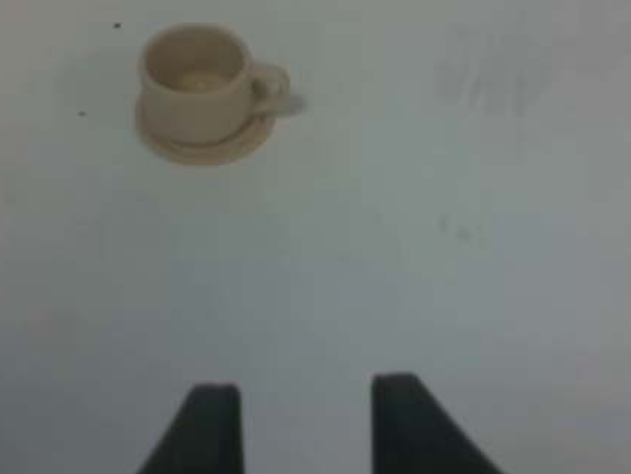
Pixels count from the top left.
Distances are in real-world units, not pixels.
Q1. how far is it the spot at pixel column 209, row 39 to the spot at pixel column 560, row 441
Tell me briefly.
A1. Close to 25.2 cm.

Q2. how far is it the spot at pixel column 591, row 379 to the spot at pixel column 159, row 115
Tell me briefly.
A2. Close to 23.2 cm.

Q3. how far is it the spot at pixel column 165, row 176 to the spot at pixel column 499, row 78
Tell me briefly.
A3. Close to 19.3 cm.

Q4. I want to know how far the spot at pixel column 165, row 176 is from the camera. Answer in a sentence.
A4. The spot at pixel column 165, row 176 sits about 44.9 cm away.

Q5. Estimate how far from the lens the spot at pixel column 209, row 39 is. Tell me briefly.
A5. Depth: 45.5 cm.

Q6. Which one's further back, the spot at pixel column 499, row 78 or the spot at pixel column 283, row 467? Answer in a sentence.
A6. I'd go with the spot at pixel column 499, row 78.

